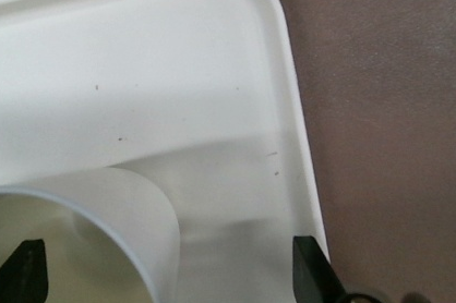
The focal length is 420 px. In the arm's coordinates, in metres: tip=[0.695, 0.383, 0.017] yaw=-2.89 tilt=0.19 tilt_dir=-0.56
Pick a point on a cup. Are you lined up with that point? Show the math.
Cup: at (106, 225)
Where the gripper would land: (170, 244)
Offset right in the picture: about -0.008 m
Offset up in the picture: about 0.022 m
Picture right, in the arm's axes = (cos(yaw), sin(yaw)) = (cos(-2.89), sin(-2.89)) = (-0.969, -0.249)
Picture up, in the arm's axes = (-sin(yaw), cos(yaw)) = (0.249, -0.969)
Move = offset right * picture right + offset up * picture up = -0.008 * (-0.969, -0.249) + 0.022 * (0.249, -0.969) = (0.013, -0.019) m
Target = tip + move = (0.695, 0.383) + (0.013, -0.019) = (0.708, 0.364) m
Distance to move = sqrt(0.013^2 + (-0.019)^2) = 0.023 m
Lined up (within 0.02 m)? 0.023 >= 0.02, so no
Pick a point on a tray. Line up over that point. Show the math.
Tray: at (153, 70)
Where the gripper would land: (170, 244)
Offset right in the picture: about -0.009 m
Offset up in the picture: about 0.068 m
Picture right, in the arm's axes = (cos(yaw), sin(yaw)) = (cos(-2.89), sin(-2.89)) = (-0.969, -0.249)
Picture up, in the arm's axes = (-sin(yaw), cos(yaw)) = (0.249, -0.969)
Move = offset right * picture right + offset up * picture up = -0.009 * (-0.969, -0.249) + 0.068 * (0.249, -0.969) = (0.026, -0.064) m
Target = tip + move = (0.695, 0.383) + (0.026, -0.064) = (0.721, 0.319) m
Distance to move = sqrt(0.026^2 + (-0.064)^2) = 0.069 m
Lined up to begin with (within 0.02 m)? 0.069 >= 0.02, so no
